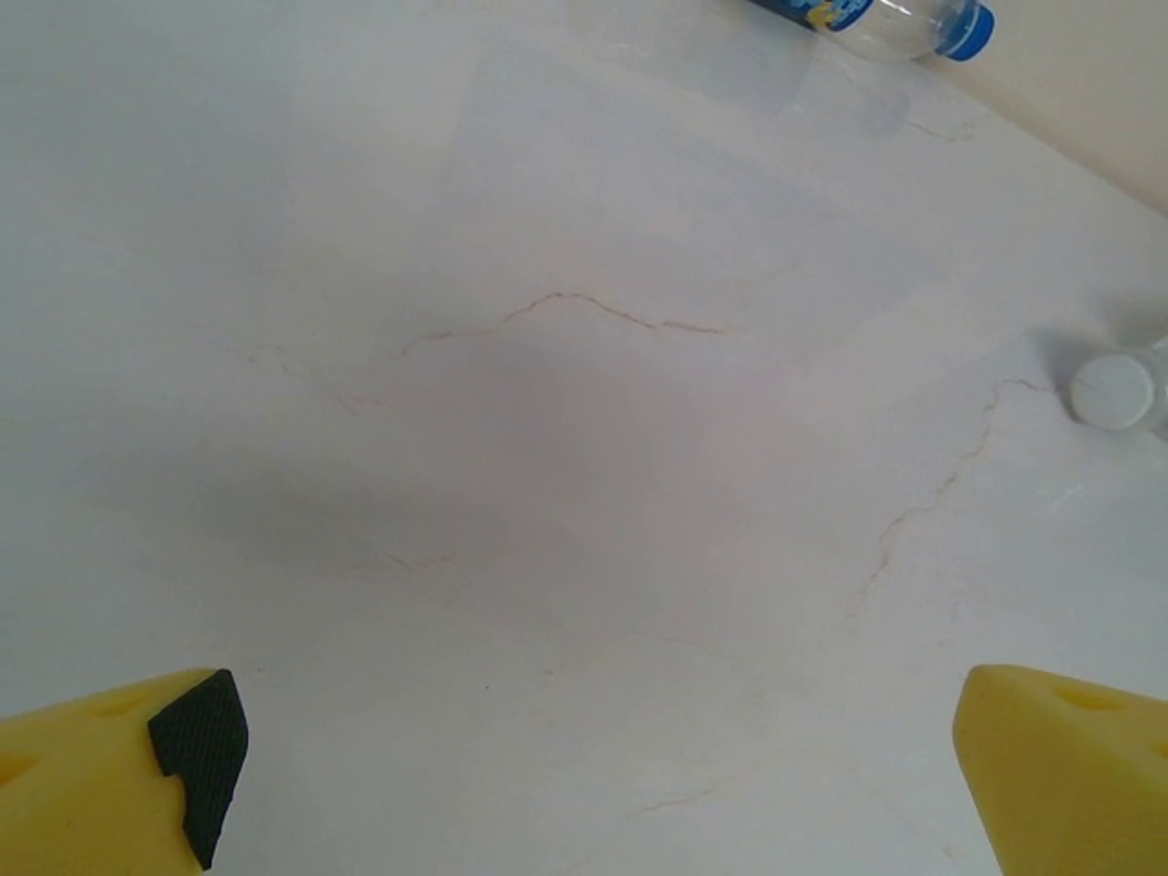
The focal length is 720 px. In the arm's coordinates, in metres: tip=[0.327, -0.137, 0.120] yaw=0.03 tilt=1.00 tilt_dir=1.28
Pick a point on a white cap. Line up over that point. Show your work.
White cap: pixel (1114, 387)
Where the gripper would land: (409, 752)
Error right in the picture: about 0.313 m
Error up in the picture: about 0.166 m
Picture right, in the arm's axes = (cos(yaw), sin(yaw)) = (cos(0.03), sin(0.03)) = (1.000, 0.030)
Picture up, in the arm's axes = (-sin(yaw), cos(yaw)) = (-0.030, 1.000)
Move = error right * picture right + error up * picture up = 0.313 * (1.000, 0.030) + 0.166 * (-0.030, 1.000) = (0.308, 0.175) m
Target = tip + move = (0.327, -0.137) + (0.308, 0.175) = (0.635, 0.038) m
Distance to move = sqrt(0.308^2 + 0.175^2) = 0.354 m
Already lined up (within 0.02 m)? 0.354 >= 0.02, so no
